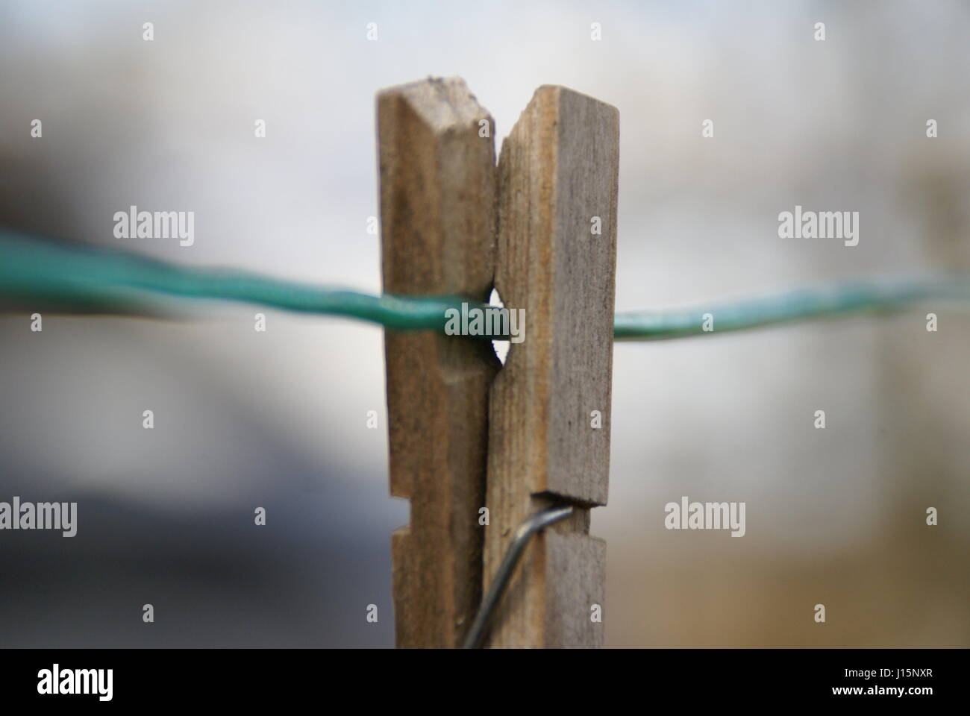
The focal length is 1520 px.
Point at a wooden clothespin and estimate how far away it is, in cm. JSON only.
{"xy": [464, 374], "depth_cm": 10.7}
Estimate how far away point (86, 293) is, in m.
0.09
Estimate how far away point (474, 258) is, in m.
0.11
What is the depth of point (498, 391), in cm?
10.9
